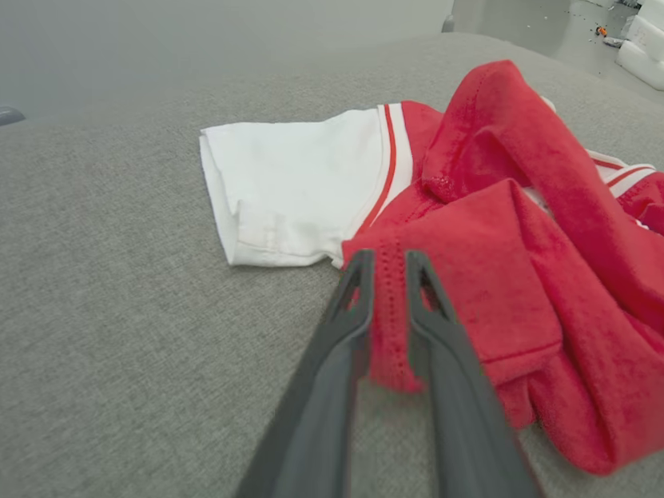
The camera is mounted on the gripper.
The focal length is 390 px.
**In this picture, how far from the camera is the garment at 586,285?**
4.9 in.

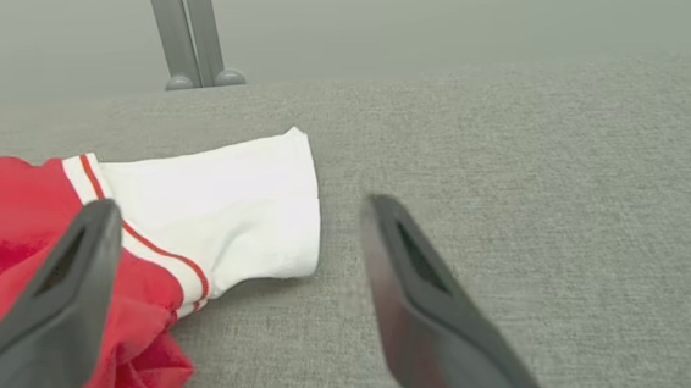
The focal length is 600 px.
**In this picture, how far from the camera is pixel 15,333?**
2.9 in.

